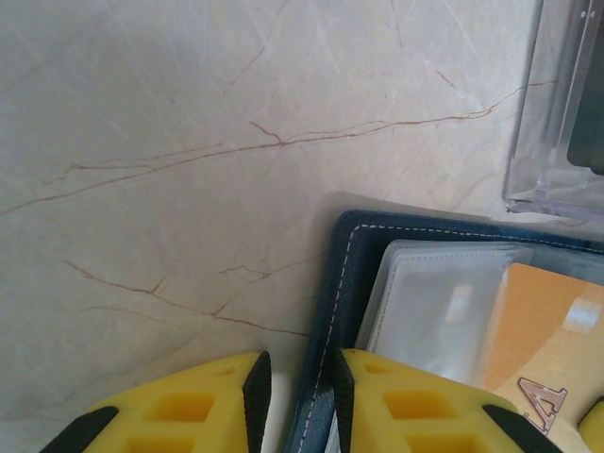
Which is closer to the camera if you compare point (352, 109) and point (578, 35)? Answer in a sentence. It's point (352, 109).
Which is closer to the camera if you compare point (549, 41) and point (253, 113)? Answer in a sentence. It's point (253, 113).
